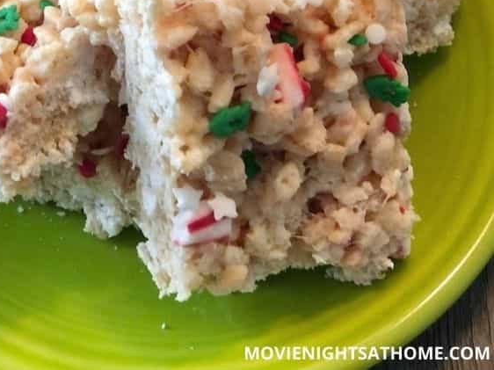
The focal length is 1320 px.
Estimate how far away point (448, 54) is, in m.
0.327
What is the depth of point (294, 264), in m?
0.297
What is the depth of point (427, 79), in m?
0.326
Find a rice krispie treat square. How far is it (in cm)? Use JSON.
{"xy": [264, 106], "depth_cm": 26.1}
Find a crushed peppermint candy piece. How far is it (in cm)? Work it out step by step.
Position in the image: (289, 76)
Endpoints: (278, 44), (301, 107)
Apparent size = sqrt((301 - 278)^2 + (107 - 44)^2) = 67 px
True size ≈ 1.3 cm
Distance from the camera = focal length * true size / apparent size = 1320 * 1.3 / 67 = 25.6 cm
